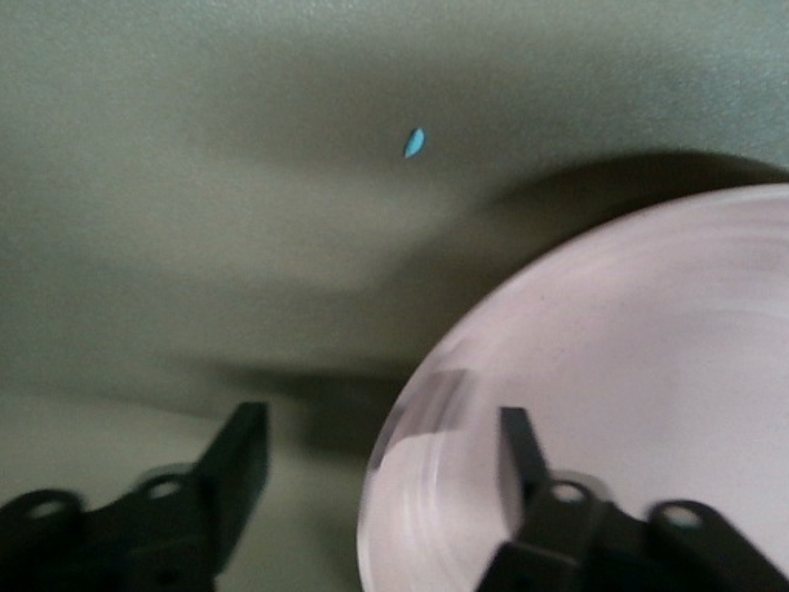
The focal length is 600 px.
Query: To center the gripper's aim on the pink plate near (708, 349), which vertical direction in the camera picture?
Result: up
Query: does the gripper need to shift right to line up with the pink plate near (708, 349)
Answer yes or no.
Result: yes
